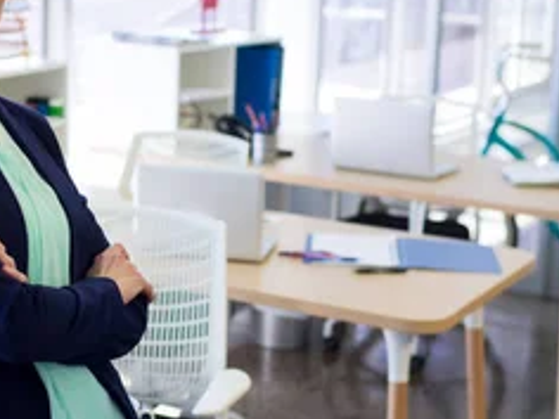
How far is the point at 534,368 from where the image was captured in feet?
17.3

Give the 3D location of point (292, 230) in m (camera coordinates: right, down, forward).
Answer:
(0.04, 0.06, 4.05)

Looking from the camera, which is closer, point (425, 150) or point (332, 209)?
point (425, 150)

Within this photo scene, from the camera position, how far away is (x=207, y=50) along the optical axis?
5.75 meters

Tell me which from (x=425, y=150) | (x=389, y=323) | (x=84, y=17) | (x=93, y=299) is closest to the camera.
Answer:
(x=93, y=299)

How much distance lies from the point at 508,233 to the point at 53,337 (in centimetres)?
456

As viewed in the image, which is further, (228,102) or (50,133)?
(228,102)

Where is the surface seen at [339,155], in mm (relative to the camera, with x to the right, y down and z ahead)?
(215, -197, 4912)

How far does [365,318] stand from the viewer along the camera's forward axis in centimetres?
324

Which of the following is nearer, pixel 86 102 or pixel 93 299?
pixel 93 299

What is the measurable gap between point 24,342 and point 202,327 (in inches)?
59.0

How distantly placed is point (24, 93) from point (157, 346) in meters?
2.03

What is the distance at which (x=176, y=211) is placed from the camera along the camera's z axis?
3180 millimetres

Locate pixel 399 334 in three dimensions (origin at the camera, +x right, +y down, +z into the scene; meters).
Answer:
(0.28, 0.30, 3.24)

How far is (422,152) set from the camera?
477cm

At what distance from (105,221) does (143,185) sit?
27 centimetres

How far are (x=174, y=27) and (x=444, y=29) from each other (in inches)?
50.0

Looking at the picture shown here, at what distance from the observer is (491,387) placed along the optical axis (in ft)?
16.6

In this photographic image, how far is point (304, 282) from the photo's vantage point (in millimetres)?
3490

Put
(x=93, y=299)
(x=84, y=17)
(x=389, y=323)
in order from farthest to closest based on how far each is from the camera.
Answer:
1. (x=84, y=17)
2. (x=389, y=323)
3. (x=93, y=299)

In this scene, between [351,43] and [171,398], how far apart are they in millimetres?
3810

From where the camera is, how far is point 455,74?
6457 mm

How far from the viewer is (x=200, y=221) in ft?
10.3
